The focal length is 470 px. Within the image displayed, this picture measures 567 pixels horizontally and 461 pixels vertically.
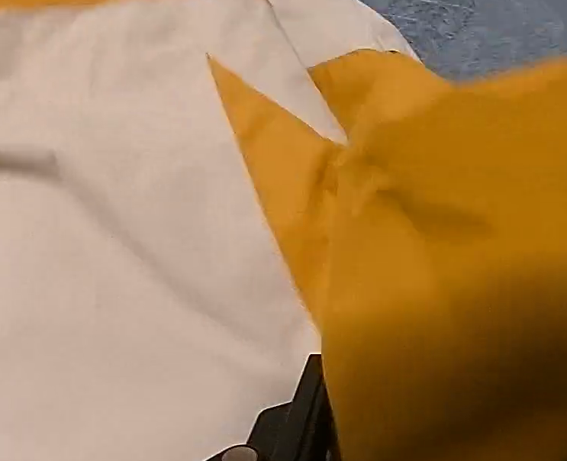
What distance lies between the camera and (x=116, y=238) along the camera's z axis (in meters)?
0.162

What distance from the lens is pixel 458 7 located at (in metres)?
0.358

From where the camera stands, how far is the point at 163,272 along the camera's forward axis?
0.503 feet

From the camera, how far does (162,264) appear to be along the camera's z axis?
15.4 cm

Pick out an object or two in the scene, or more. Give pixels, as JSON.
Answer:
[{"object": "garment", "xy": [477, 276]}]

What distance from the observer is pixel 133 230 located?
0.160 meters

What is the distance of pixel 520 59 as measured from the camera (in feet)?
1.051

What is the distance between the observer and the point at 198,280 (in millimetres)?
148
